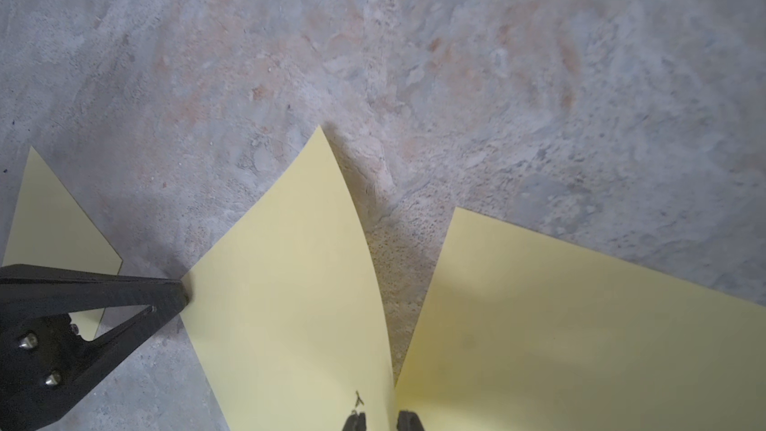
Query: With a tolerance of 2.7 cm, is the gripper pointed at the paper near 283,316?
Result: no
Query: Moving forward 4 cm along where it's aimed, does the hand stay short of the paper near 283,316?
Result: yes
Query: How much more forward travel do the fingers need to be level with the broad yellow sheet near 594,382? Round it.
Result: 2 cm
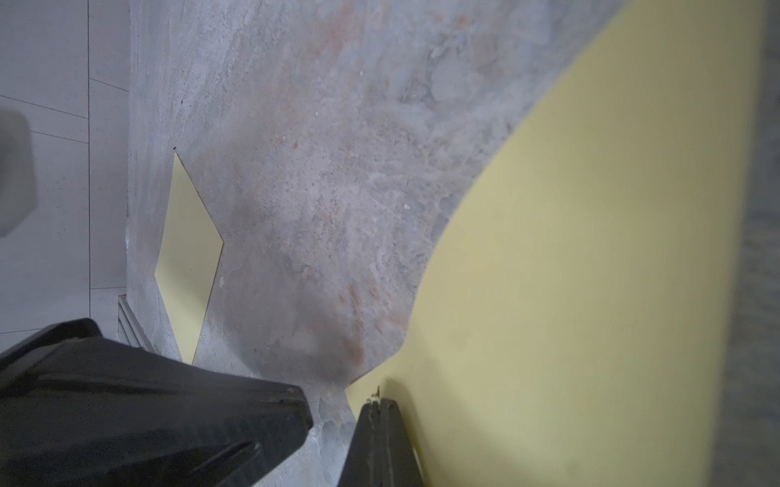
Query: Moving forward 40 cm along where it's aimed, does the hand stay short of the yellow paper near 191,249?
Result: no
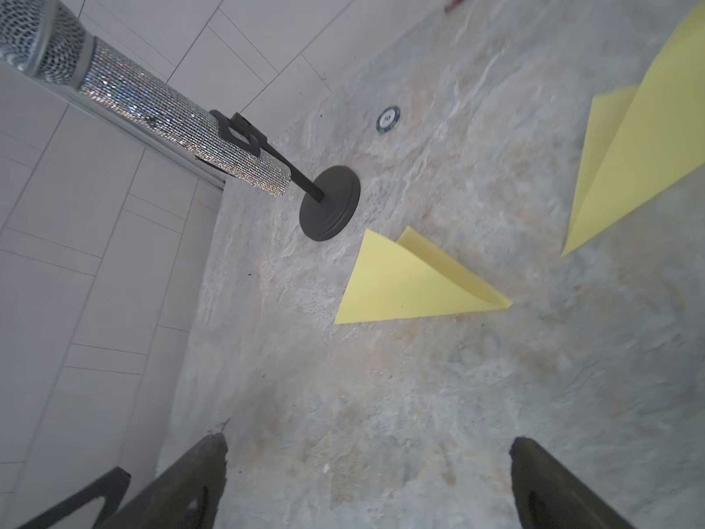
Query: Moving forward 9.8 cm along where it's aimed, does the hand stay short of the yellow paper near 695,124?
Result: yes
